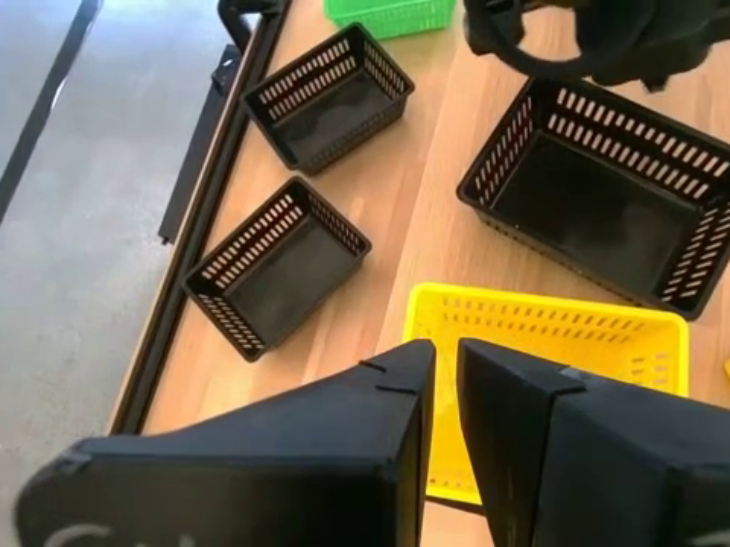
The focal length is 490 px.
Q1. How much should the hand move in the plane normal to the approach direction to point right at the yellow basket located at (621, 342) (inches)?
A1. It's 4.9 inches to the right and 3.4 inches down.

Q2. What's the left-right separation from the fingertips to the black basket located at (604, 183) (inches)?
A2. Just about 5.4 inches to the right.

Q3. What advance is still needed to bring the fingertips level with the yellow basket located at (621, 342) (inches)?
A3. 6.9 inches.

